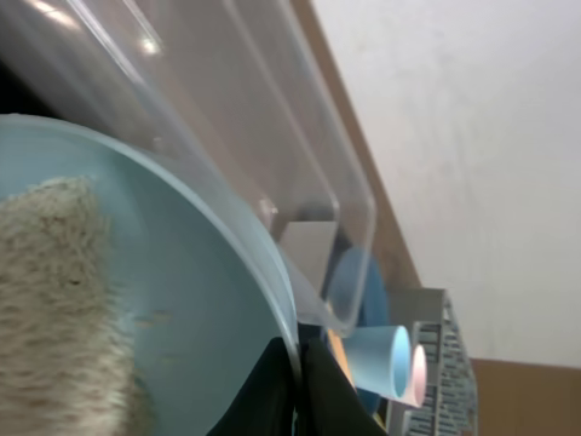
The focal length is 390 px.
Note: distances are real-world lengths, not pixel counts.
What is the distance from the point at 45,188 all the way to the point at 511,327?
1.071 meters

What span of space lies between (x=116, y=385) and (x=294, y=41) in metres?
0.213

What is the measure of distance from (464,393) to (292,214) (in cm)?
68.7

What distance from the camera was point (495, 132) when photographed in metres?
0.571

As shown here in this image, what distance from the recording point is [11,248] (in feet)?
0.404

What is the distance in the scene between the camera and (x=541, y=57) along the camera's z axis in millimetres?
476

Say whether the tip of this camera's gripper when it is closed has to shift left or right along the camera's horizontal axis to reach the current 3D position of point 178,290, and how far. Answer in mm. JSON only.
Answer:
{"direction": "left", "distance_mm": 37}

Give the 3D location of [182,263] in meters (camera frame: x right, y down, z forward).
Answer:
(-0.035, 0.015, 0.127)

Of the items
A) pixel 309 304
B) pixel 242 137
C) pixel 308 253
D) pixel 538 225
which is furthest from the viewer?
pixel 538 225

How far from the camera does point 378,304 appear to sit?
20.27 inches

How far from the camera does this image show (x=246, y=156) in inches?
13.42

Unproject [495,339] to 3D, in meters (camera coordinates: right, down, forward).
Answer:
(0.537, 0.319, 1.019)

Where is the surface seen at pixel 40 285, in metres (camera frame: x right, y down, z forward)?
(-0.081, 0.022, 0.127)

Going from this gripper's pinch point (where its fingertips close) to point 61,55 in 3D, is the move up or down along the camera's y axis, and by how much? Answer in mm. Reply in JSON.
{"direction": "up", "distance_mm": 94}

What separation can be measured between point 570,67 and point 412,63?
0.619 feet

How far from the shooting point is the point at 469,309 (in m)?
0.943

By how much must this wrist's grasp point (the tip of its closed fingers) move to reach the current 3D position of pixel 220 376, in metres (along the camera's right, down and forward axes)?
(-0.023, 0.019, 0.035)

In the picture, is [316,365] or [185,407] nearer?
[316,365]

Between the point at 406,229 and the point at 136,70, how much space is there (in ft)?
2.323

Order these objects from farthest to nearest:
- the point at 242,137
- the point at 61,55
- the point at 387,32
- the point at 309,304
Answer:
the point at 387,32, the point at 242,137, the point at 309,304, the point at 61,55

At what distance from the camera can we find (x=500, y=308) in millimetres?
903

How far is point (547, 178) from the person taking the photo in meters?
0.607

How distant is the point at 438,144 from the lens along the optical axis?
2.011ft

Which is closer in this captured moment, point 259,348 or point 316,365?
point 316,365

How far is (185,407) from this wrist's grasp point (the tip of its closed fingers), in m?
0.063

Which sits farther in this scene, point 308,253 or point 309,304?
point 308,253

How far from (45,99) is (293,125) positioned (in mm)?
173
